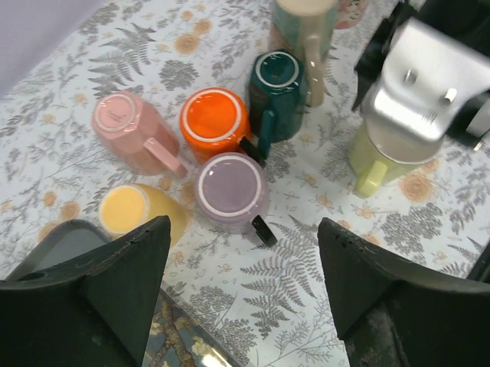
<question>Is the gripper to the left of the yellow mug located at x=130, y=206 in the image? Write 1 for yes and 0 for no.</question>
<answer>0</answer>
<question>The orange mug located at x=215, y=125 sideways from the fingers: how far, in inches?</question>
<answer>1.4 to the left</answer>
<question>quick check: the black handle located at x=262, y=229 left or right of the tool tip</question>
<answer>right</answer>
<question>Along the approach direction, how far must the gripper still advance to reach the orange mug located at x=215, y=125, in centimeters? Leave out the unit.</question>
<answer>20.1</answer>
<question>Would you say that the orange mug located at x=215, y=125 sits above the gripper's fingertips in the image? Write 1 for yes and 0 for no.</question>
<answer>1</answer>
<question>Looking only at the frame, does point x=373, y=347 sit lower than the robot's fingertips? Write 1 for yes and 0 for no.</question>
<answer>1</answer>
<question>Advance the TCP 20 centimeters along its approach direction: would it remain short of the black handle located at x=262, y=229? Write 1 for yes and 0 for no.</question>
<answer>0</answer>
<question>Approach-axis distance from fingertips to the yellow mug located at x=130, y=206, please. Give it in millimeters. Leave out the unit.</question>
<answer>105</answer>
